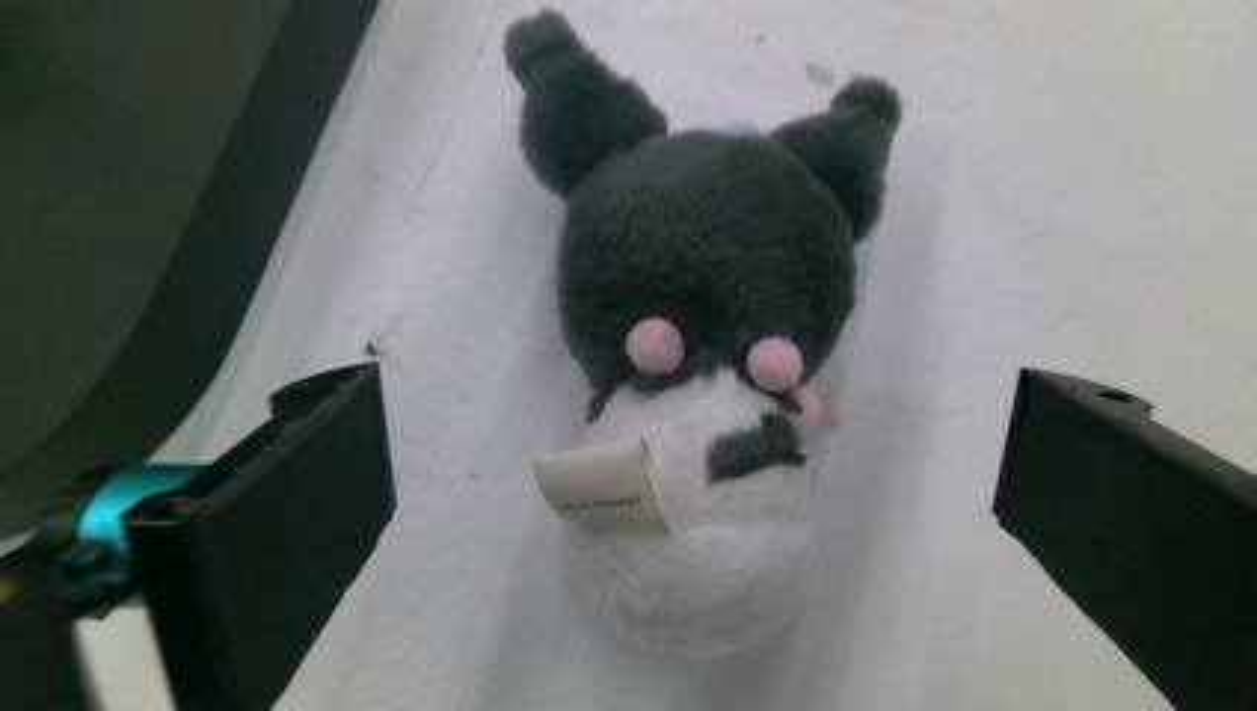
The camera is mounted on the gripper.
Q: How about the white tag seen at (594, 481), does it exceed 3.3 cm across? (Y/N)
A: N
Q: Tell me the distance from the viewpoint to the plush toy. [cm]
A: ~11.6 cm
